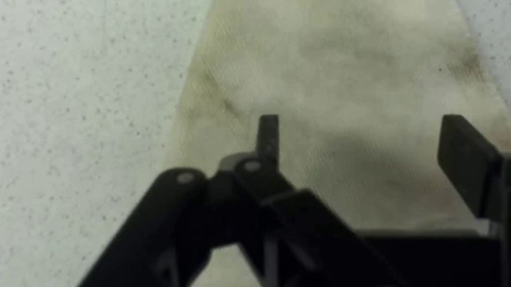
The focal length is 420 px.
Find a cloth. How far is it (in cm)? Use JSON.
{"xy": [336, 12], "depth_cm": 23.1}
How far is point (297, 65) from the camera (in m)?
0.235
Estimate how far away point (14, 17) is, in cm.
23.4
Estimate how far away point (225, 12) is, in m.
0.232
